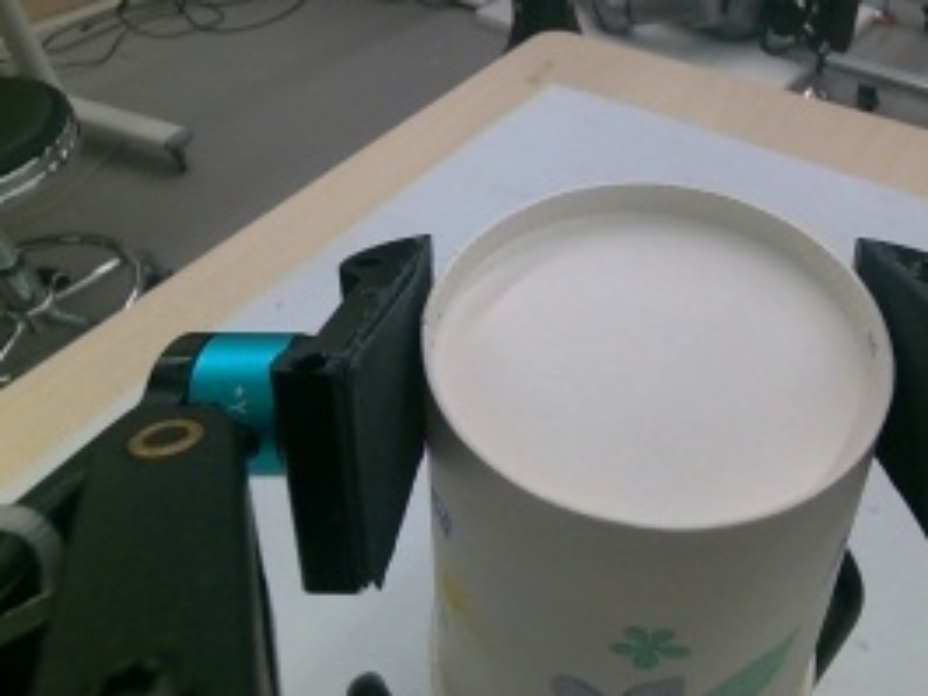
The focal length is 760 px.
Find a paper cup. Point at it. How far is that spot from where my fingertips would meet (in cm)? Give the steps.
Where the fingertips would meet: pixel (639, 337), depth ≈ 11.4 cm
Paper cup: pixel (660, 361), depth ≈ 8.8 cm
Ahead = object depth - fingertip depth = 8.8 - 11.4 = -2.6 cm
Right of the fingertips ≈ 0.0 cm
Down from the fingertips ≈ 0.1 cm
Straight-line distance = sqrt(ahead^2 + right^2 + down^2) = sqrt((-2.6)^2 + 0.0^2 + 0.1^2) = 2.6 cm
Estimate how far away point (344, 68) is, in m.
1.888
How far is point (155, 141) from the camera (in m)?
1.537
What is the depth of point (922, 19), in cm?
212.3
